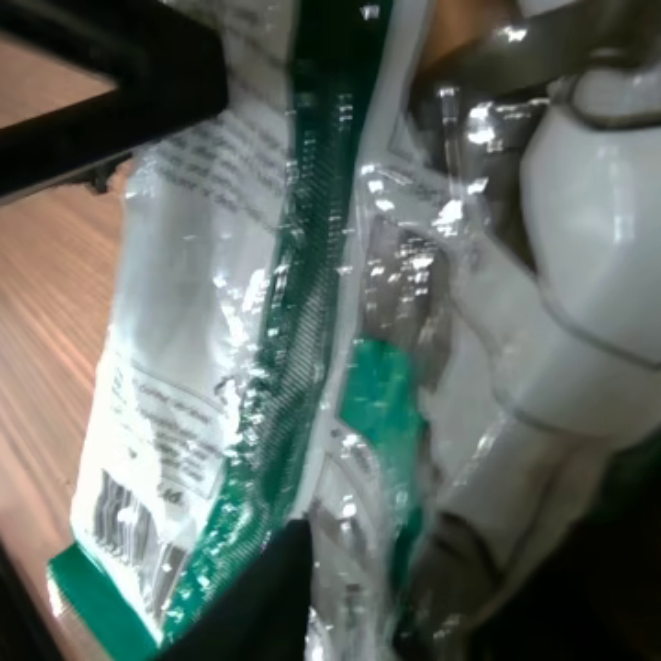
Shifting the barcode @ (x=153, y=557) which way, left or right in the camera view, would widen the horizontal gap between it and the package @ (x=520, y=208)?
Answer:
Left.
If this photo were cut into a left photo and a right photo, which one, left or right, would the package @ (x=520, y=208) mostly fit into?
Answer:
Right.
Working up from the photo's lower edge, would the package @ (x=520, y=208) be met later than the barcode @ (x=153, y=557)?
Answer:
Yes.
